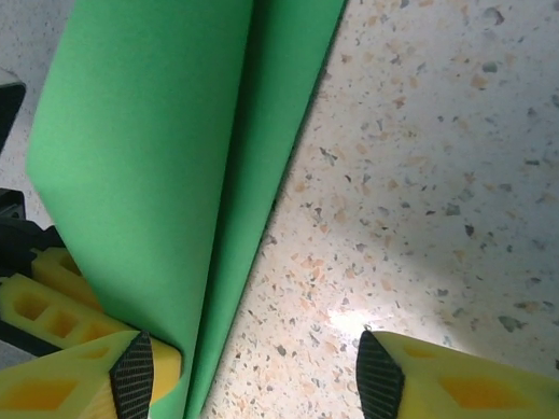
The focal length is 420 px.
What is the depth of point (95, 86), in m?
0.10
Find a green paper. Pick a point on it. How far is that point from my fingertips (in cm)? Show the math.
Where the fingertips would meet: pixel (254, 352), depth ≈ 9.3 cm
Green paper: pixel (147, 89), depth ≈ 10.4 cm
Ahead = object depth - fingertip depth = 10.4 - 9.3 = 1.1 cm
Right of the fingertips ≈ -2.6 cm
Down from the fingertips ≈ -6.1 cm
Distance = √(ahead² + right² + down²) = √(1.1² + (-2.6)² + (-6.1)²) = 6.7 cm
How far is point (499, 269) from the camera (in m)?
0.09
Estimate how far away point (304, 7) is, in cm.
11.7
